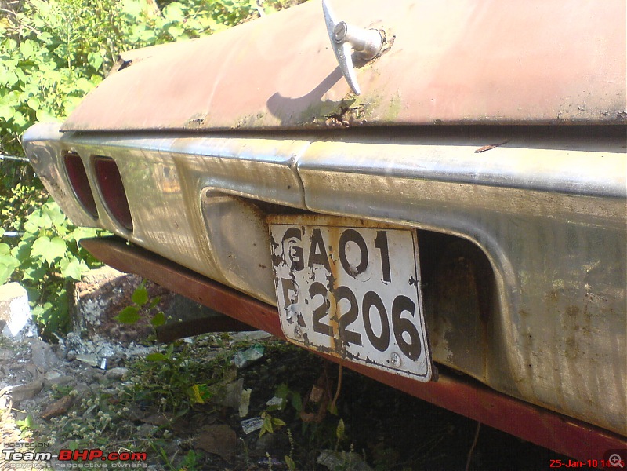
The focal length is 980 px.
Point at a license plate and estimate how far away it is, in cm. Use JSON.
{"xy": [352, 291], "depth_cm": 138.7}
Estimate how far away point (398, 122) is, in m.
1.255
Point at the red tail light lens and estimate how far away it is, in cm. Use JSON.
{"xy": [113, 190], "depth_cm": 185.4}
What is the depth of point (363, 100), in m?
1.307
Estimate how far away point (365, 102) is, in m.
1.303
